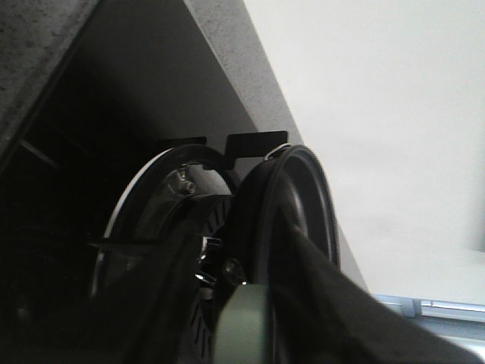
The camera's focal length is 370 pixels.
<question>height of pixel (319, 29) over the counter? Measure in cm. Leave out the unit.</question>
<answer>7</answer>
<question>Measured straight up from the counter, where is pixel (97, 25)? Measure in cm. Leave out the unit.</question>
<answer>0</answer>
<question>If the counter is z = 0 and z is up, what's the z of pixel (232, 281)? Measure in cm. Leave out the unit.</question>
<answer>8</answer>
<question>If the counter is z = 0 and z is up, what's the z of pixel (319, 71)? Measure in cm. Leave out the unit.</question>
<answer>5</answer>
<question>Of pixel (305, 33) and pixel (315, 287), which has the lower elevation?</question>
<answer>pixel (305, 33)</answer>
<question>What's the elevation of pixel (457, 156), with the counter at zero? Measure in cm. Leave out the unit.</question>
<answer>20</answer>
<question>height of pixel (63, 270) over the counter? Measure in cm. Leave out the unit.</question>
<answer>0</answer>
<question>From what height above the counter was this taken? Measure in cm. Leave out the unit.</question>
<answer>15</answer>
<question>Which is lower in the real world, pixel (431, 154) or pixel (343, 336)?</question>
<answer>pixel (343, 336)</answer>
